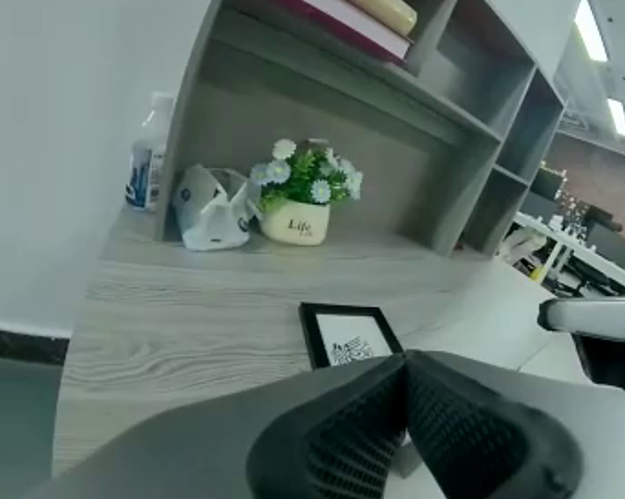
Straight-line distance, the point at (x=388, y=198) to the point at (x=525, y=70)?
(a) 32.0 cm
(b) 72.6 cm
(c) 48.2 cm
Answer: (c)
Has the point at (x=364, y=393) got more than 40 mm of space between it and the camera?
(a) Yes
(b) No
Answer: (a)
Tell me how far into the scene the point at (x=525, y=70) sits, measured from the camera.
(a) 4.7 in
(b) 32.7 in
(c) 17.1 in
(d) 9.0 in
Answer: (c)
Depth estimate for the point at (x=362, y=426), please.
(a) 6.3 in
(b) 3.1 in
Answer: (b)
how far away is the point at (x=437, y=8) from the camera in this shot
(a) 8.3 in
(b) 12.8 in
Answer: (b)
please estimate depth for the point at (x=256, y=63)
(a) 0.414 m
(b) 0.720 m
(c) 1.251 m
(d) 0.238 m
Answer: (a)
